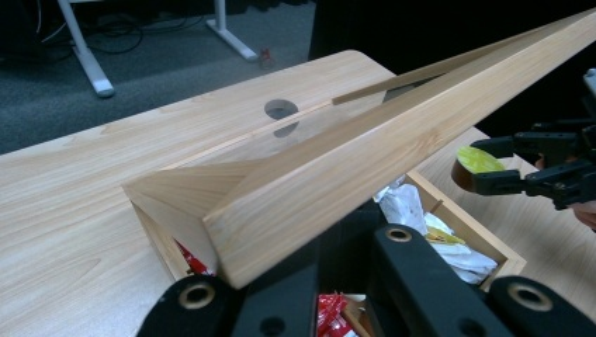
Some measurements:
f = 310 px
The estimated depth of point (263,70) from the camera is 1.649 meters.
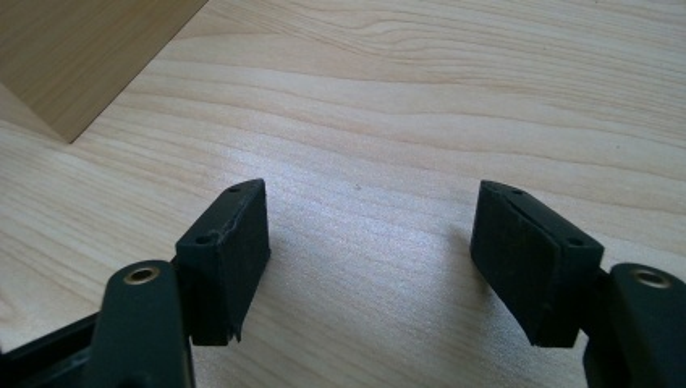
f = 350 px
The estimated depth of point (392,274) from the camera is 0.103 meters.
